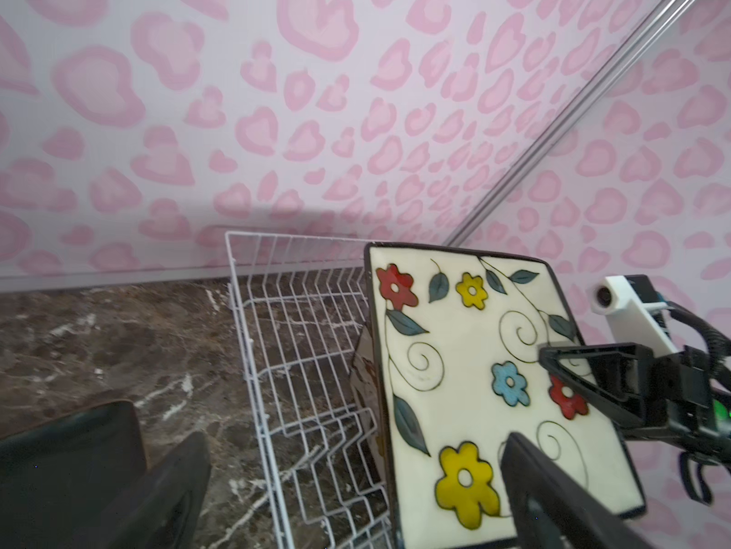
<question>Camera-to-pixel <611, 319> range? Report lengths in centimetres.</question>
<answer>About 33.0 centimeters.</answer>
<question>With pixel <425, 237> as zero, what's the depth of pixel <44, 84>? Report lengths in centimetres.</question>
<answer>About -57.7 centimeters.</answer>
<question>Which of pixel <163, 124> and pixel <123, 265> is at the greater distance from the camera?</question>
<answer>Pixel <123, 265>.</answer>
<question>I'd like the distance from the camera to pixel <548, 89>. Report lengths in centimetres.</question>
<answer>About 62.4 centimeters.</answer>
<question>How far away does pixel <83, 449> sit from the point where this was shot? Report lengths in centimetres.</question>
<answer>About 29.4 centimeters.</answer>
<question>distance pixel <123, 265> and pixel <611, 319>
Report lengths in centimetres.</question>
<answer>About 62.9 centimeters.</answer>
